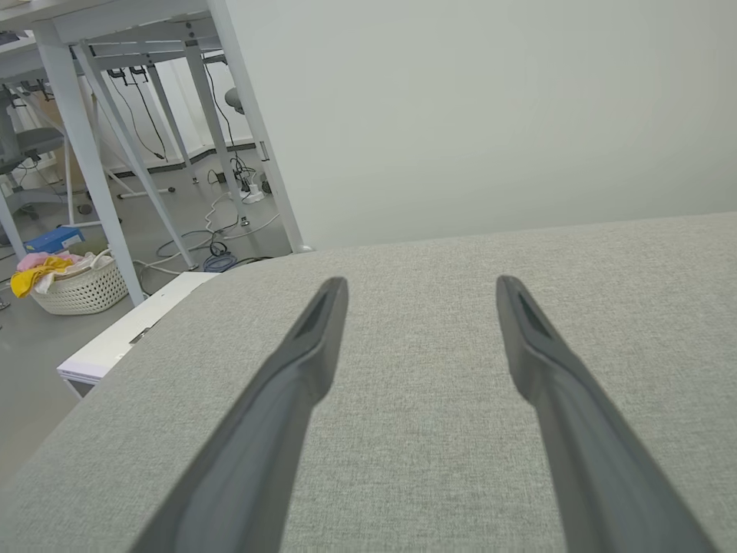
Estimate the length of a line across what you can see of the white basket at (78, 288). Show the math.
Real span ≈ 13.3 cm
Edges: (71, 274), (91, 312)
Span in pixels = √((91 − 71)² + (312 − 274)²) = 43 px
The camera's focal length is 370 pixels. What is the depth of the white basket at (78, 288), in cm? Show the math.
Depth = focal length × real span ÷ span in pixels = 370 × 13.3 ÷ 43 = 114.4 cm
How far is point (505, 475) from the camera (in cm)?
19.9
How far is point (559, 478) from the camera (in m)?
0.07
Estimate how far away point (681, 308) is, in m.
0.28
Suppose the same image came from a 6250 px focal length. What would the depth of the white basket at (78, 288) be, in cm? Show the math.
Depth = focal length × real span ÷ span in pixels = 6250 × 13.3 ÷ 43 = 1933.1 cm
